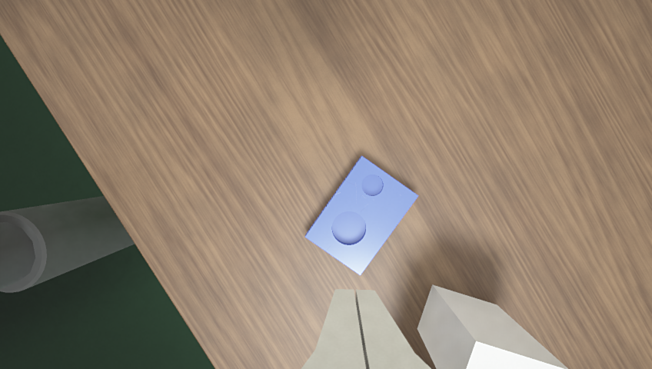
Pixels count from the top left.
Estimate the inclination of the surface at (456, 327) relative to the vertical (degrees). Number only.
0

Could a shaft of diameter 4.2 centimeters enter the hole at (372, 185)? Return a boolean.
false

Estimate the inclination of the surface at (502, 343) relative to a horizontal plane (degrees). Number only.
90

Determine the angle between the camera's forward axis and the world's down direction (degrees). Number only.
4

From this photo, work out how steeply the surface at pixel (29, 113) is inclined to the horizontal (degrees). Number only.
90

